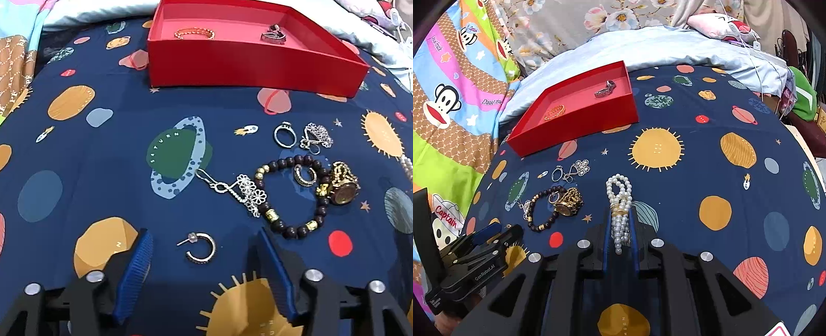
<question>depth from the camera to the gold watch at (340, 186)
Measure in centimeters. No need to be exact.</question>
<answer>Around 14 centimeters.</answer>
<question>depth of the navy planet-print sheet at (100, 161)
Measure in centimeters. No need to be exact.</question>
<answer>Around 15 centimeters.</answer>
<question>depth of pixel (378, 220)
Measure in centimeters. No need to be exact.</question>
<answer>Around 14 centimeters.</answer>
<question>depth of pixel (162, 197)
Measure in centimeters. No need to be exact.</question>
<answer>Around 14 centimeters.</answer>
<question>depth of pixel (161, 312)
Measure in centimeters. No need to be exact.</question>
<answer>Around 10 centimeters.</answer>
